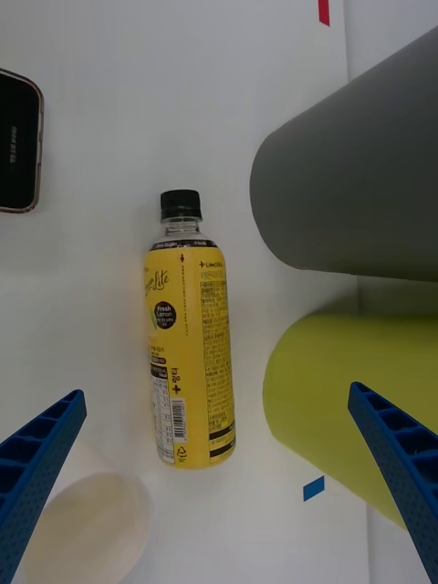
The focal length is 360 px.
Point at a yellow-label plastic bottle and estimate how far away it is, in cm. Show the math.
Location: (189, 355)
Edge pixels: (178, 189), (198, 467)
Span in the image = √((198 − 178)² + (467 − 189)²) = 279 px
Actual span ≈ 20.1 cm
Distance = focal length × actual span / span in the image = 360 × 20.1 / 279 = 25.9 cm
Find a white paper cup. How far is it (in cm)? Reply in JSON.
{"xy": [82, 526], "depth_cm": 26.5}
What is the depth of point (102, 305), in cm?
27.4
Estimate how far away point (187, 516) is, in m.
0.323
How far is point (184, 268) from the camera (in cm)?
24.7
